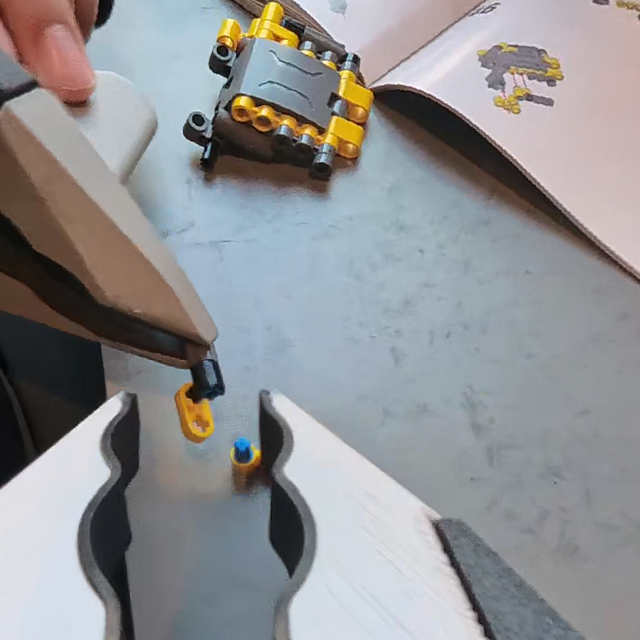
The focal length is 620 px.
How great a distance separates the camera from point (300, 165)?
0.245 metres

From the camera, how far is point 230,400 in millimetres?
191

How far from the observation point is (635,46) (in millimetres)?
265

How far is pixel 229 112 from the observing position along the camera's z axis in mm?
234

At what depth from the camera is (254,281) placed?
216 mm

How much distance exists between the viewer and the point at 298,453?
0.364 feet

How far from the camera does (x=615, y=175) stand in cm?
24.1
